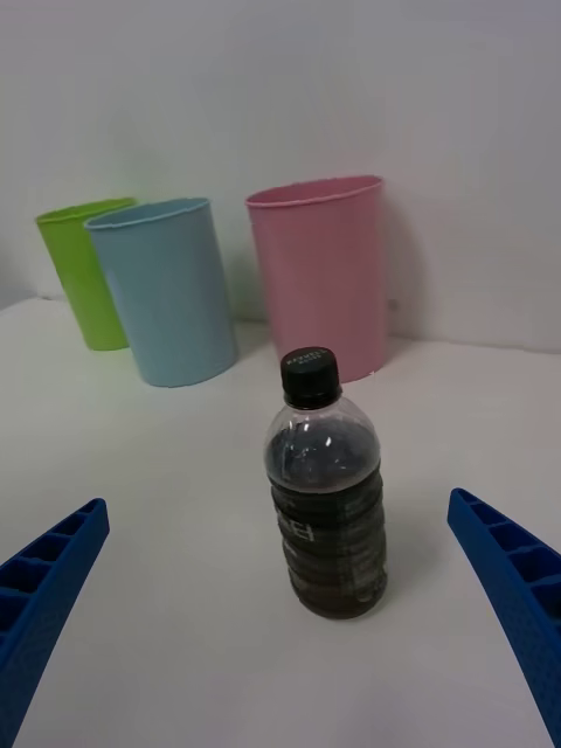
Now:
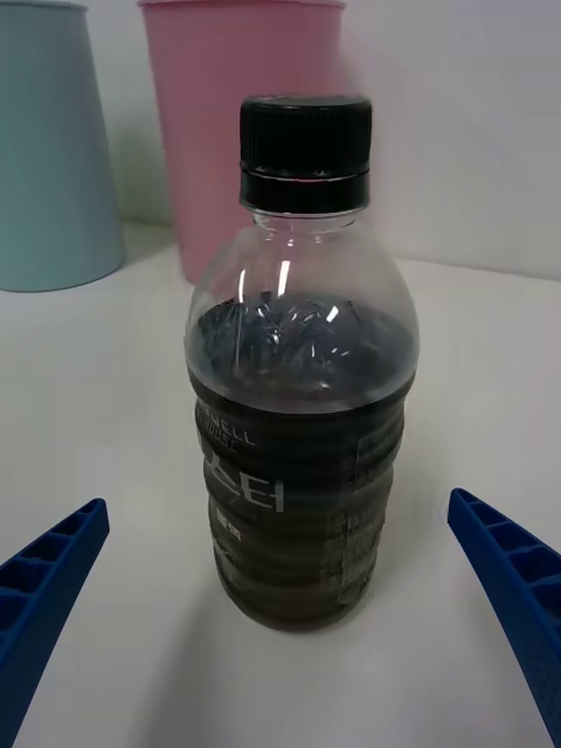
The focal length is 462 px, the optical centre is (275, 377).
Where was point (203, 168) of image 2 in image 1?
[289, 301]
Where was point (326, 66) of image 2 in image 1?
[372, 224]
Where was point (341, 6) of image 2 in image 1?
[380, 185]
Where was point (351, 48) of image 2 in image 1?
[397, 195]
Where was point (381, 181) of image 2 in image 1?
[432, 285]
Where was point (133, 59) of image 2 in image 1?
[241, 211]
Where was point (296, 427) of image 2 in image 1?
[312, 498]
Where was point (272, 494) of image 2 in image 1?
[306, 531]
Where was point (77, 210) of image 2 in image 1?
[204, 330]
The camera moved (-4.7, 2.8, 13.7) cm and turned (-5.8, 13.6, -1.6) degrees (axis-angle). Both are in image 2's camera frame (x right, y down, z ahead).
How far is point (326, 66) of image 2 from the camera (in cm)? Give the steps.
In image 1: (372, 224)
Lens distortion: too large to triangulate
Depth by eye ≈ 35.3 cm
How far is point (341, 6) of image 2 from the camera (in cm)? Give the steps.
In image 1: (380, 185)
Lens distortion: too large to triangulate
Depth by eye ≈ 34.3 cm
